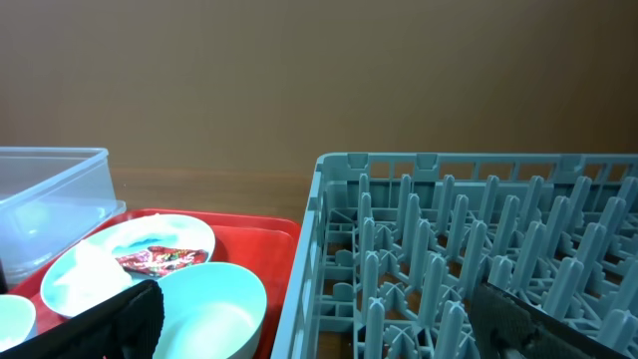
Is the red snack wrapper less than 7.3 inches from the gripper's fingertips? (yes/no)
no
